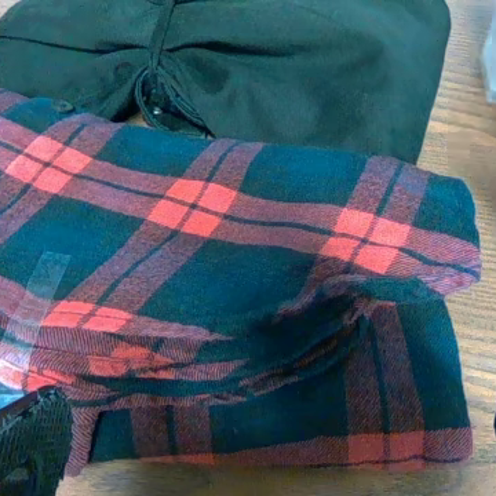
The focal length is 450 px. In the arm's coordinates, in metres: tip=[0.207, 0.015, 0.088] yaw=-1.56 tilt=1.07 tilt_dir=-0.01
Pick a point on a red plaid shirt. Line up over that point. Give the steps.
Red plaid shirt: pixel (175, 276)
Spot straight below the gripper: (261, 477)
Gap right in the picture ≈ -0.037 m
Gap up in the picture ≈ 0.069 m
Picture right, in the arm's axes = (cos(yaw), sin(yaw)) = (cos(-1.56), sin(-1.56)) = (0.011, -1.000)
Picture up, in the arm's axes = (-sin(yaw), cos(yaw)) = (1.000, 0.011)
Move = gap right × picture right + gap up × picture up = -0.037 × (0.011, -1.000) + 0.069 × (1.000, 0.011) = (0.069, 0.038) m
New position = tip + move = (0.207, 0.015) + (0.069, 0.038) = (0.276, 0.053) m
Distance to move = √(0.069² + 0.038²) = 0.079 m
Lined up before moving (within 0.02 m)? 0.079 ≥ 0.02, so no
